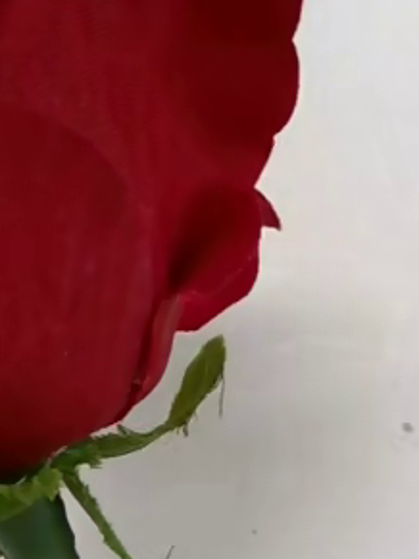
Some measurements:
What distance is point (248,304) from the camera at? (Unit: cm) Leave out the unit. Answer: 19.4
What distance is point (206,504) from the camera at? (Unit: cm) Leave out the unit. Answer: 18.3
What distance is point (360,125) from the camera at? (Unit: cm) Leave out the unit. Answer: 20.7
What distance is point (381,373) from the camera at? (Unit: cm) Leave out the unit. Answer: 19.6
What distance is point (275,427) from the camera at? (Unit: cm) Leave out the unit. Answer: 18.9
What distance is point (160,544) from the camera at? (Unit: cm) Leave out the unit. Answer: 17.9
